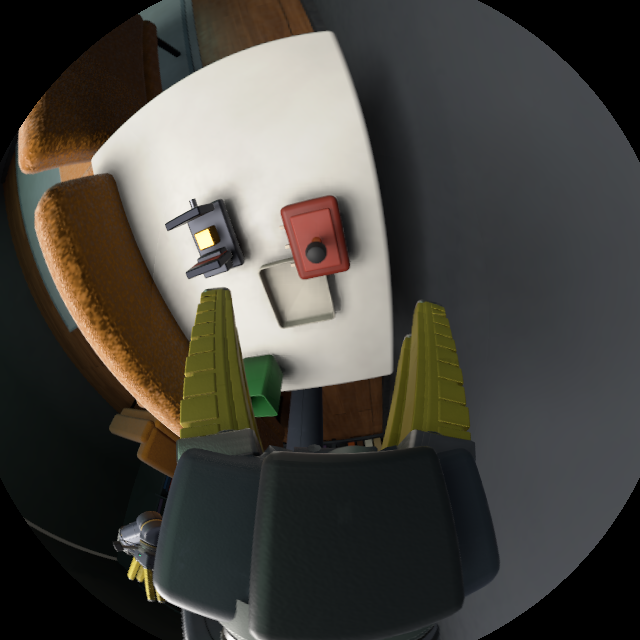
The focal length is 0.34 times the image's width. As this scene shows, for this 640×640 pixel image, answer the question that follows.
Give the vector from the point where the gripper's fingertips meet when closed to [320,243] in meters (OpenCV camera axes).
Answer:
(-0.002, -0.094, 0.109)

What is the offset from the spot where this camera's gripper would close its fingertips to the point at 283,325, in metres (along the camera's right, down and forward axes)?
(-0.080, 0.012, 0.306)

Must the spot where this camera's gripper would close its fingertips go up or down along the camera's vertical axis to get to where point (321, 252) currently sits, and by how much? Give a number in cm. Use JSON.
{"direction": "up", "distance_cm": 8.1}

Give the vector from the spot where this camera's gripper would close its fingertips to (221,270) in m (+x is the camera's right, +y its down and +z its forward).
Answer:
(-0.169, -0.083, 0.185)

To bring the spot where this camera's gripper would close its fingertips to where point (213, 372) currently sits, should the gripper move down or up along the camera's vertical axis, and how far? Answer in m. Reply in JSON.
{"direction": "down", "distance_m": 0.020}

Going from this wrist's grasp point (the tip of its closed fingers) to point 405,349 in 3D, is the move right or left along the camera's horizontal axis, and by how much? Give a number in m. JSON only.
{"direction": "right", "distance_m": 0.056}

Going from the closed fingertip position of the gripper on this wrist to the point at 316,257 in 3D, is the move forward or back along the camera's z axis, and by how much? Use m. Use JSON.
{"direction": "forward", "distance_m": 0.106}

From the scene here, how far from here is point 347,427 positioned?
218.5 centimetres

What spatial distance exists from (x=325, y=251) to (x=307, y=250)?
2.2cm

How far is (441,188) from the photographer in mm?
330

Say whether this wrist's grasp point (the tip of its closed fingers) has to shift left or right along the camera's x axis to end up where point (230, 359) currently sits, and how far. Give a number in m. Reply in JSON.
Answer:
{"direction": "left", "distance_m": 0.039}

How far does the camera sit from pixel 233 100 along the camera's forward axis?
0.21 meters

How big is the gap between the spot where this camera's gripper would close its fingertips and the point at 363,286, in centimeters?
29.8

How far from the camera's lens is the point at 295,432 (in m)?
0.76

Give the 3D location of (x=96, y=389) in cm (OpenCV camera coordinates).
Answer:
(-398.1, 123.8, 218.3)

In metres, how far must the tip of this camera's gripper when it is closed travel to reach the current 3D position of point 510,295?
0.29

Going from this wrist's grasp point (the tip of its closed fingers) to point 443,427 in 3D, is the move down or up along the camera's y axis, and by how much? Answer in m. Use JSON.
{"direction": "down", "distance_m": 0.037}

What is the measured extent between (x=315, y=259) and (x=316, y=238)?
63 mm

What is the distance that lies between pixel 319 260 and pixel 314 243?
2.3cm

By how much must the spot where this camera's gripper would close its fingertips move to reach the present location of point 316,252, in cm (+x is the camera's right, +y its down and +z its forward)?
(-0.7, -8.0, 10.3)
